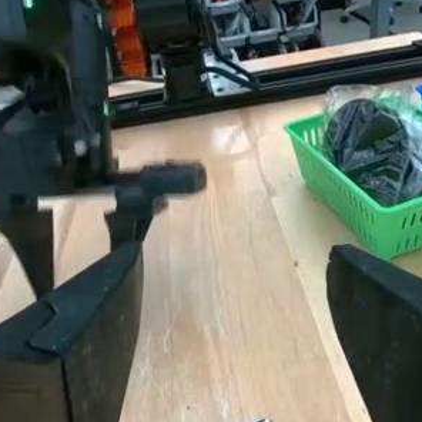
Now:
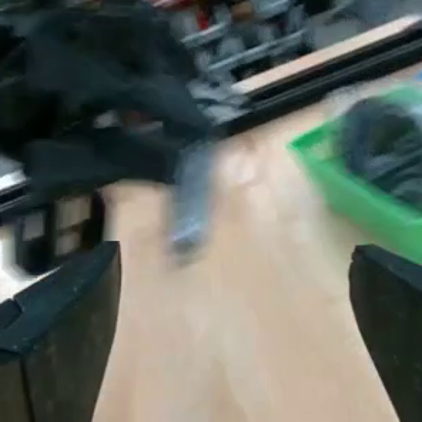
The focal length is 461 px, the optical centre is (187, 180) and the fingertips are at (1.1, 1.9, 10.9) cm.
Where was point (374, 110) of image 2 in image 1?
[365, 111]
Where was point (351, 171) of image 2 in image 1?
[334, 159]
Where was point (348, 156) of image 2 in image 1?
[334, 145]
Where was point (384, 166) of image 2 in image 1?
[364, 159]
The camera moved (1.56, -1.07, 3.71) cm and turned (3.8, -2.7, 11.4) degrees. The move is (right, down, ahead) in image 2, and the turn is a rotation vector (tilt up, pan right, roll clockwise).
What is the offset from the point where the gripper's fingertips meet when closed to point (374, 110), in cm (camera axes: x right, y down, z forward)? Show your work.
Match in image 1: (365, 111)
Lens distortion: small
Without the rotation = (365, 111) rotated by (-3.8, 2.7, -11.4) degrees = (374, 105)
Disparity in y = 105 − 110 = -5 px, too small to triangulate
Estimated depth ≈ 30.2 cm
Right of the camera = (x − centre x) × depth / focal length = (374 − 187) × 30.2 / 461 = 12.3 cm
Down from the camera = (y − centre y) × depth / focal length = (110 − 180) × 30.2 / 461 = -4.6 cm
From the fingertips = (right, down, depth) − fingertips = (12.3, -4.6, 30.2) − (1.1, 1.9, 10.9) = (11.2, -6.5, 19.3) cm
Would the fingertips close on that exact spot? no
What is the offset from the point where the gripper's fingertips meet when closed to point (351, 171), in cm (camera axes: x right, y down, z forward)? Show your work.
Match in image 1: (334, 159)
Lens distortion: small
Without the rotation = (334, 159) rotated by (-3.8, 2.7, -11.4) degrees = (354, 158)
Disparity in y = 158 − 171 = -13 px
Pixels from centre = 158 − 180 = -22 px
Depth = (focal length × move down − pixels from centre × move ahead) / disparity = (461 × (-1.07) − (-22) × 3.71) / (-13) = (-493.27 − (-81.62)) / (-13) = -411.65 / (-13) = 31.7 cm
Right of the camera = (x − centre x) × depth / focal length = (351 − 187) × 31.7 / 461 = 11.3 cm
Down from the camera = (y − centre y) × depth / focal length = (171 − 180) × 31.7 / 461 = -0.6 cm
From the fingertips = (right, down, depth) − fingertips = (11.3, -0.6, 31.7) − (1.1, 1.9, 10.9) = (10.2, -2.5, 20.8) cm
Would the fingertips close on that exact spot? no
